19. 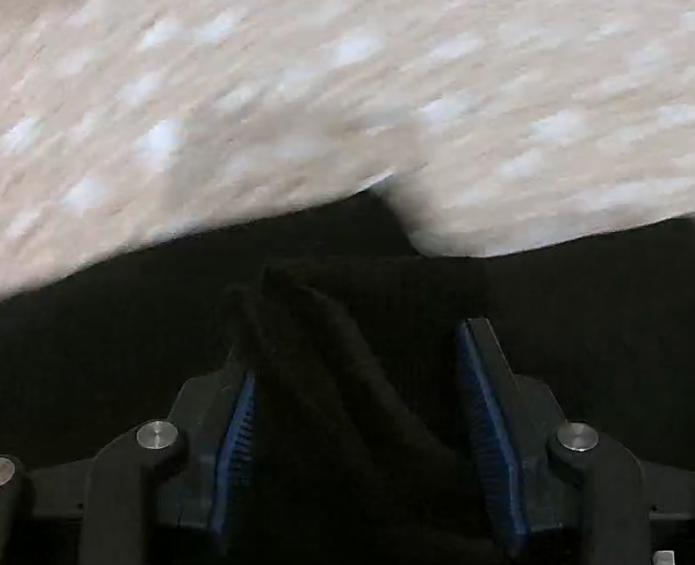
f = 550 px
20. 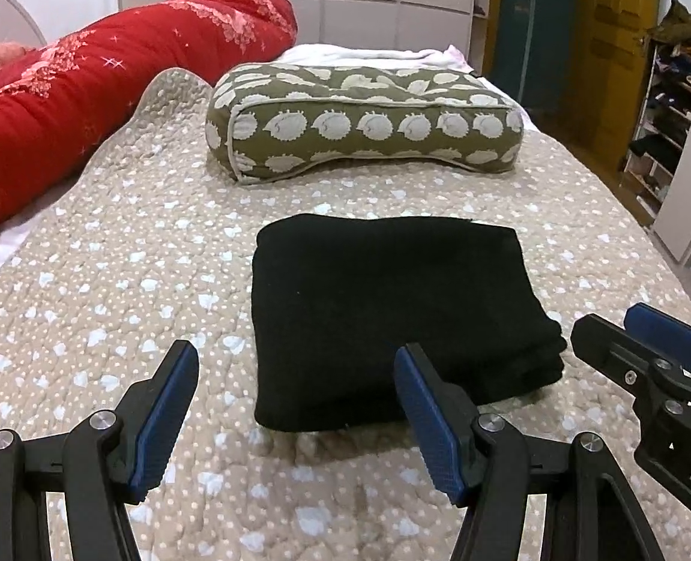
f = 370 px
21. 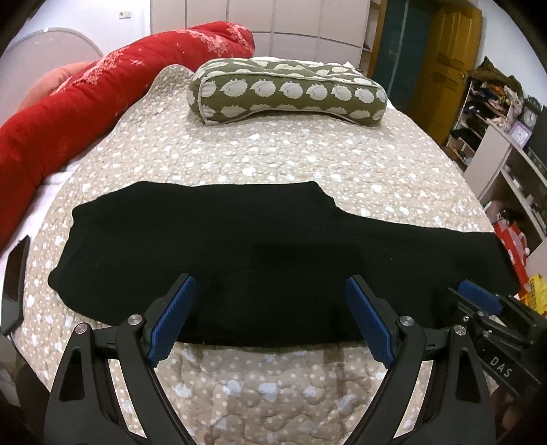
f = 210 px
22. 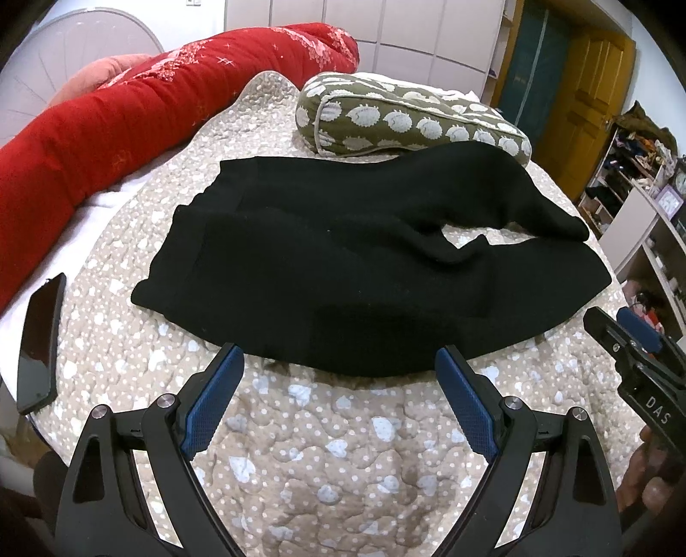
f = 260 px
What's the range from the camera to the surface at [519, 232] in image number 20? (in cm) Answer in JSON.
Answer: {"estimate_cm": 37.7}
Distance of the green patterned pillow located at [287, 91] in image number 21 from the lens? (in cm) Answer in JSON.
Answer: {"estimate_cm": 32.5}
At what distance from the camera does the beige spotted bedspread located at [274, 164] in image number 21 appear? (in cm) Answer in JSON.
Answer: {"estimate_cm": 27.3}
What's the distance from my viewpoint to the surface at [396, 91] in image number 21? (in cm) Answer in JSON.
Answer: {"estimate_cm": 233.1}
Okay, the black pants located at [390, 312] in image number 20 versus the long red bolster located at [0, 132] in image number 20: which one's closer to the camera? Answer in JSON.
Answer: {"estimate": "black pants"}
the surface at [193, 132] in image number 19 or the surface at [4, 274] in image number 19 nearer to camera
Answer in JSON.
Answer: {"estimate": "surface at [4, 274] in image number 19"}
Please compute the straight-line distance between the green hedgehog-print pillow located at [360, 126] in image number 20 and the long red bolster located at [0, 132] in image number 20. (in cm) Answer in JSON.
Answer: {"estimate_cm": 43.6}
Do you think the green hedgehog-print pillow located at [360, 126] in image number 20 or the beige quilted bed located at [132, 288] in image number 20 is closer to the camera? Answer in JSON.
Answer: {"estimate": "beige quilted bed"}
